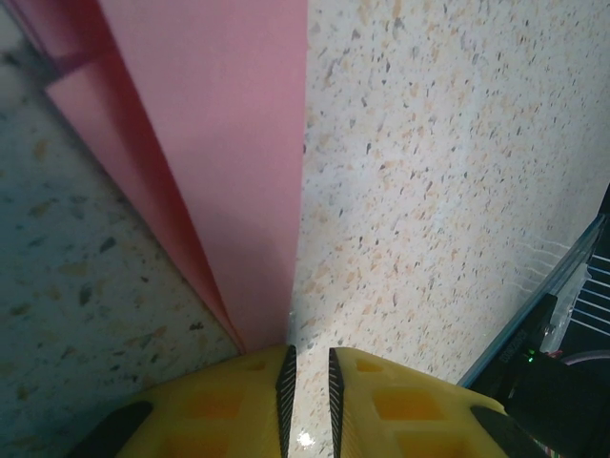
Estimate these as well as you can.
Prompt: Find the difference in distance from the camera, pixel 560,311 versus pixel 117,371. Give it in inches.
Response: About 15.7 inches

Prompt: Find the difference in distance from the camera, pixel 608,114 versus pixel 10,245. Give it in inches.
Response: About 9.3 inches

Prompt: Find the difference in distance from the camera, pixel 584,31 versus pixel 172,407. Give it in inches.
Response: About 4.6 inches

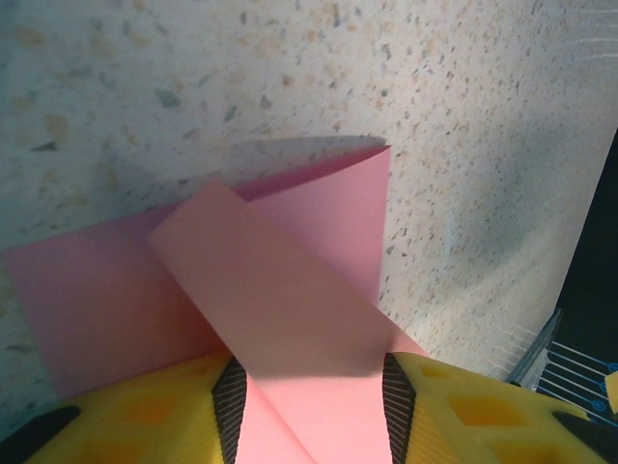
Prompt: Find the difference in distance from the camera, pixel 538,378 versus pixel 566,410. Give it in inches.
Response: About 21.4 inches

Prompt: Find the difference in distance from the camera, pixel 381,283 versus pixel 171,381. Give it in inches.
Response: About 2.6 inches

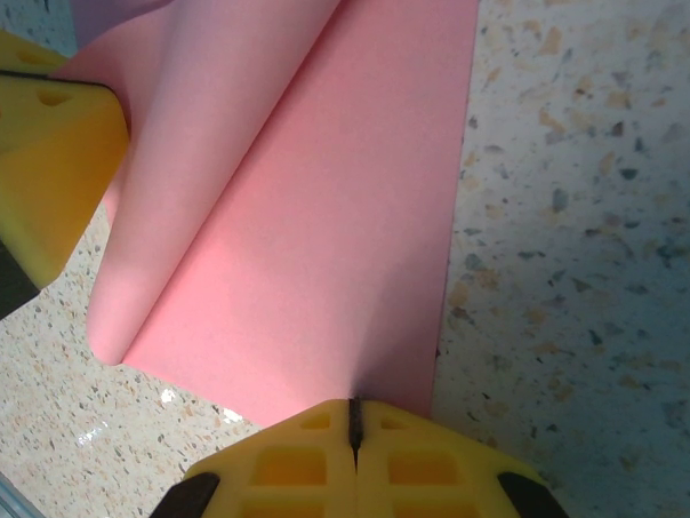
Prompt: Find the difference in distance from the camera, pixel 98,457 versus pixel 452,58. Give it in inches.
Response: About 4.3 inches

Prompt: Find the difference in distance from the camera, pixel 192,273 versus pixel 542,436. Give it in inches.
Response: About 1.4 inches

